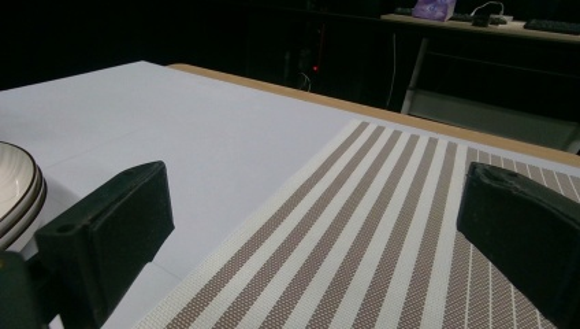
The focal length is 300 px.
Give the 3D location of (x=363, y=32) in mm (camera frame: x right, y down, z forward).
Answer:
(408, -729, 1640)

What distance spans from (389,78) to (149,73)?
4.699 ft

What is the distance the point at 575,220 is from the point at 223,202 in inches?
9.21

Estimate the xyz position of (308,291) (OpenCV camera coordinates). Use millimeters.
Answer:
(12, 81, 190)

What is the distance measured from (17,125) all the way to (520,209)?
1.605 ft

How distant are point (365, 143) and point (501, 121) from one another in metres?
1.393

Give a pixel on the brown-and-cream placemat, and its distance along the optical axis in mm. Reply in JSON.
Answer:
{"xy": [383, 226], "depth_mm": 242}

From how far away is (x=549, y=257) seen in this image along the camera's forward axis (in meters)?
0.064

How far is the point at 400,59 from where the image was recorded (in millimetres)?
1619

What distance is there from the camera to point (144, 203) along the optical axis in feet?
0.256

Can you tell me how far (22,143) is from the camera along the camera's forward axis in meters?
0.329

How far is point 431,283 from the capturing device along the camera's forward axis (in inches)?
7.82

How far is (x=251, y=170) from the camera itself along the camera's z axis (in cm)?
30.6

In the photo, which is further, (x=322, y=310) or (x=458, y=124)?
(x=458, y=124)

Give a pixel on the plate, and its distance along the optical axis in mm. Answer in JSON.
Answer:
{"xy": [17, 181], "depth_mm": 221}

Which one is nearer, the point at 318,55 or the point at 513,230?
the point at 513,230

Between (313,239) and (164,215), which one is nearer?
(164,215)

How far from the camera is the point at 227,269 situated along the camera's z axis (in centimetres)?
20.1

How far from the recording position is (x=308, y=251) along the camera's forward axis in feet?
0.715
